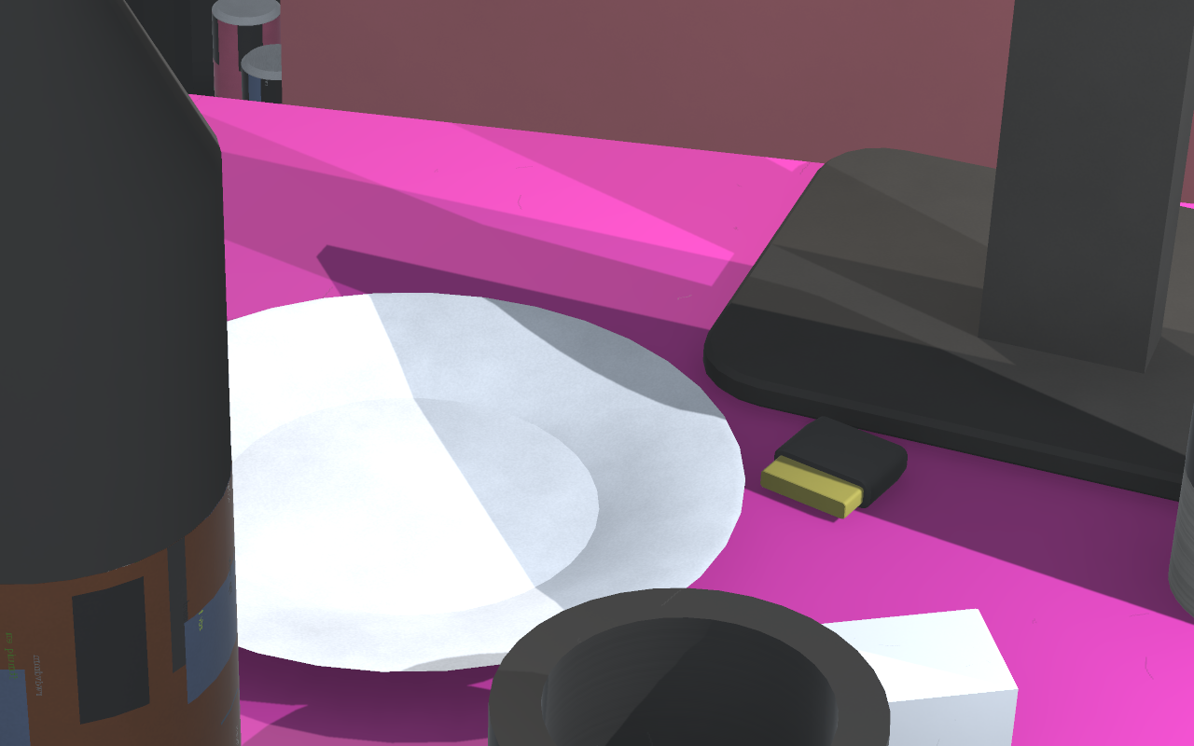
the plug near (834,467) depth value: 1.01 m
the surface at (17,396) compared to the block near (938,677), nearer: The surface at (17,396)
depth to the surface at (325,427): 1.03 m
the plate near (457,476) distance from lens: 1.01 m
